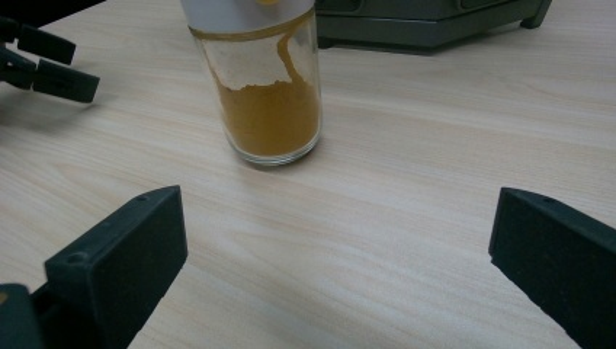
Q: Does pixel (352,316) or pixel (173,108) sit farther from the camera?
A: Pixel (173,108) is further.
Q: camera distance: pixel (467,314) less than pixel (519,163)? Return a boolean.
A: true
Q: What's the camera's distance to pixel (44,259)? In centimetres, please.
A: Pixel (44,259) sits about 15.0 cm away.
Q: I'd like to know which is nearer the camera: pixel (321,82) or pixel (317,172).
A: Pixel (317,172) is closer to the camera.
Q: If I drew a straight line from pixel (173,108) to pixel (321,82), how long would it be? In centimetres, please.
A: Best guess: 11.7 cm.
